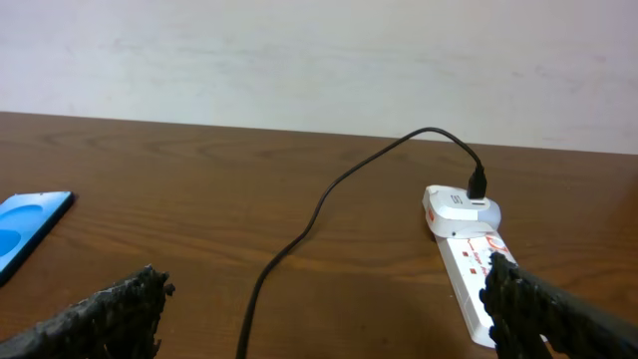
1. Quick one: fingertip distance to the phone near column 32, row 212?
roughly 16.7 in
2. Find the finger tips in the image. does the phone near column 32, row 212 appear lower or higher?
higher
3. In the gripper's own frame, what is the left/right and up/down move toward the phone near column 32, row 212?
12.9 in left; 4.7 in down
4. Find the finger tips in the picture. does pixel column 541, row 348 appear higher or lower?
lower
